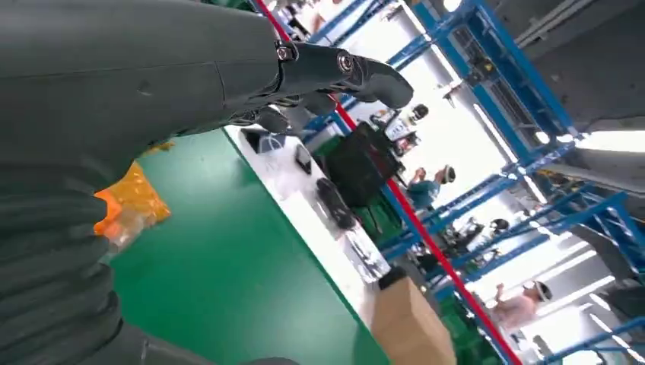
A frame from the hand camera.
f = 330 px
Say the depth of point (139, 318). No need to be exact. 310 millimeters.
